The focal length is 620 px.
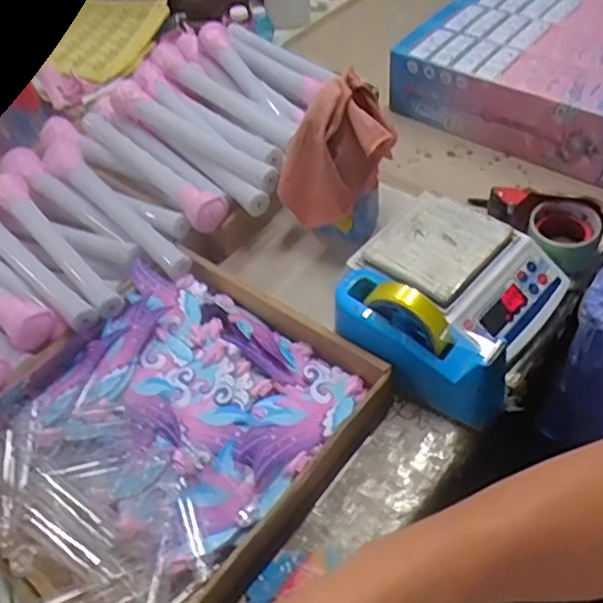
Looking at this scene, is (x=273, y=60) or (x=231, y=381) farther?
(x=273, y=60)

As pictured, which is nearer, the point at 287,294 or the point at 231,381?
the point at 231,381

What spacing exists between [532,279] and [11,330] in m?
0.62

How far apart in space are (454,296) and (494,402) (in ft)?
0.42

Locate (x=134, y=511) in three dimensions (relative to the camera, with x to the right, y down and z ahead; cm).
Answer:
(-16.3, 20.6, 61.0)

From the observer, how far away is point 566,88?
2.852 ft

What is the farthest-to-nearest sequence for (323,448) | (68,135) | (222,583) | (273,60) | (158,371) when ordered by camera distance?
1. (273,60)
2. (68,135)
3. (158,371)
4. (323,448)
5. (222,583)

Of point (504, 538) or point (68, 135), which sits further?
point (68, 135)

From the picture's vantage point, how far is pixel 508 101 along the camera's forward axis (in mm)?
911

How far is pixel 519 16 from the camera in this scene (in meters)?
1.03

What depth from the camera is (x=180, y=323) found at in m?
0.75

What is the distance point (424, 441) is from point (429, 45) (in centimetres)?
65.1

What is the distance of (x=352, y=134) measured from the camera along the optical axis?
2.425ft

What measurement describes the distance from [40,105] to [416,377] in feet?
2.68

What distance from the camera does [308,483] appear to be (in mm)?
607

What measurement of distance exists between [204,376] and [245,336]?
0.208 ft

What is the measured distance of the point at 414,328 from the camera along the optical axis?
0.66 meters

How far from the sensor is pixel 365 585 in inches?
12.63

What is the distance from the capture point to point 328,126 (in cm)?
73.4

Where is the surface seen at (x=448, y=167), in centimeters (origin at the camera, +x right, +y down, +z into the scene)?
(23.3, -21.2, 98.5)

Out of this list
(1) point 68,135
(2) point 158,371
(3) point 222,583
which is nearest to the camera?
(3) point 222,583

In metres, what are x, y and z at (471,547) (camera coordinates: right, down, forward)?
(0.091, 0.131, 0.332)

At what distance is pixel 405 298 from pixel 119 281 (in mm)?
406
